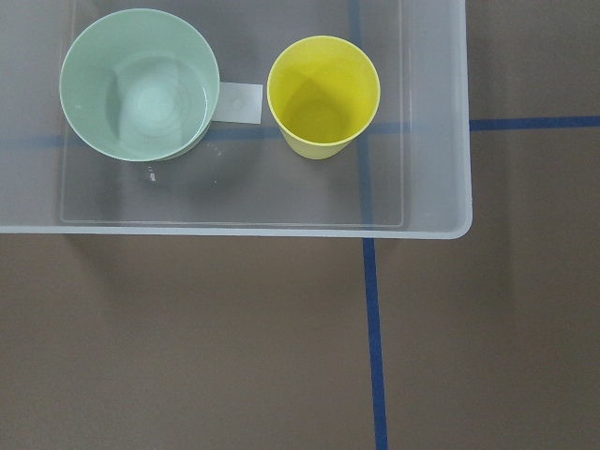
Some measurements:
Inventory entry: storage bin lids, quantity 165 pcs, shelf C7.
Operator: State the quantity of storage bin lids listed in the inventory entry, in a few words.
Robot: 165 pcs
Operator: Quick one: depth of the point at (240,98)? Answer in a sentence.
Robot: It's 0.377 m away.
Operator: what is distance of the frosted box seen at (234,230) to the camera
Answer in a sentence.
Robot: I'd say 0.268 m.
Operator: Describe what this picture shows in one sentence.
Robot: A translucent plastic bin holding a pale green mug and a yellow cup sits on a brown surface marked with blue lines.
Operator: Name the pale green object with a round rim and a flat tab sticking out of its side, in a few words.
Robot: A mug with a handle
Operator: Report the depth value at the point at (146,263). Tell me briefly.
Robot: Around 0.363 m.
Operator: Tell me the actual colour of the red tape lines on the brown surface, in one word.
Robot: Blue
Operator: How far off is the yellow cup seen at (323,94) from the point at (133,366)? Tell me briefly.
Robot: Somewhere around 0.273 m.
